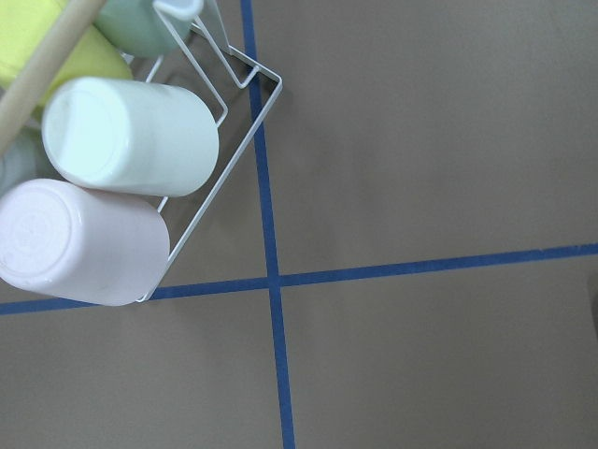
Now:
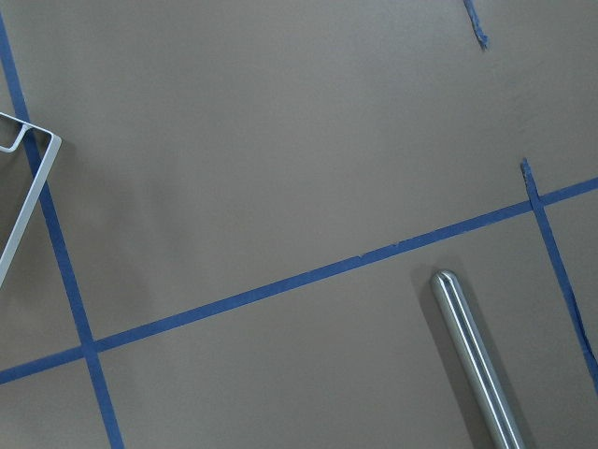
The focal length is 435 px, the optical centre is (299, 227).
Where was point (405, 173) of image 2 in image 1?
out of view
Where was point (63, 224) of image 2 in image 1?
[270, 164]
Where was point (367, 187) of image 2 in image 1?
[560, 185]
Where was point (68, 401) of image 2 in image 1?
[246, 325]
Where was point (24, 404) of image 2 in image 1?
[207, 319]
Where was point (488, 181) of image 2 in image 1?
out of view
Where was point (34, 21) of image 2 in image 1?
out of view
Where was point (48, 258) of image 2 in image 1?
[252, 192]
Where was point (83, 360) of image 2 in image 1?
[267, 291]
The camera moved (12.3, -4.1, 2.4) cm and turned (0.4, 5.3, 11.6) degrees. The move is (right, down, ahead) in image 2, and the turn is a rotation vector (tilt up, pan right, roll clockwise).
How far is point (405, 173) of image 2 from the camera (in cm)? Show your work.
Match in image 1: out of view, so can't triangulate
Depth ≈ 38.1 cm
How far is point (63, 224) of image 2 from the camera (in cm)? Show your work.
Match in image 1: (270, 164)
Lens distortion: small
Corrected for the turn = (270, 164) rotated by (-0.4, -5.3, -11.6) degrees = (218, 178)
Disparity in x = 218 - 63 = 155 px
Pixels from centre = 218 - 299 = -81 px
Depth = (focal length · move right - pixels from centre · move ahead) / disparity = (435 · 12.3 - (-81) · 2.4) / 155 = (5350.5 - (-194.4)) / 155 = 5544.9 / 155 = 35.8 cm
